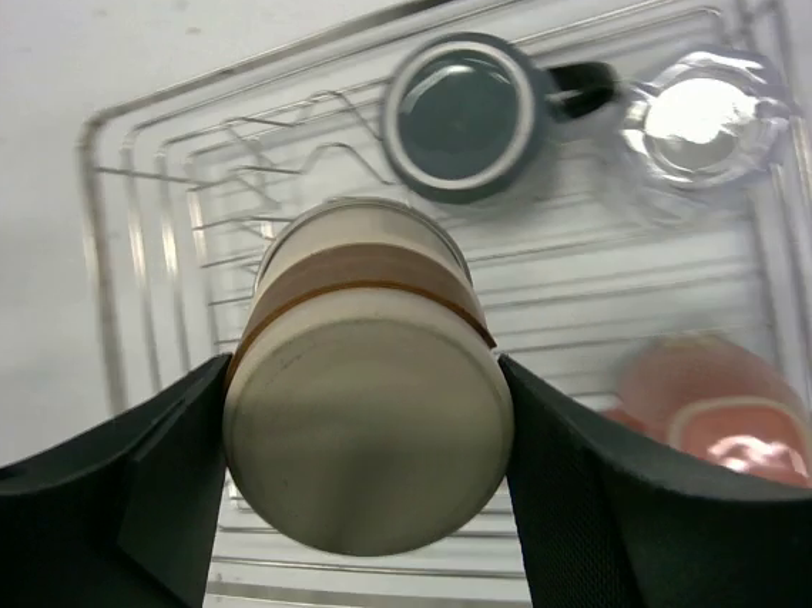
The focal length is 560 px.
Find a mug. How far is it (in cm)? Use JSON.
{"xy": [472, 110], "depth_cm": 26.4}
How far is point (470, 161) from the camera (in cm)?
26.5
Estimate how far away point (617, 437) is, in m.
0.086
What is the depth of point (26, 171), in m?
0.530
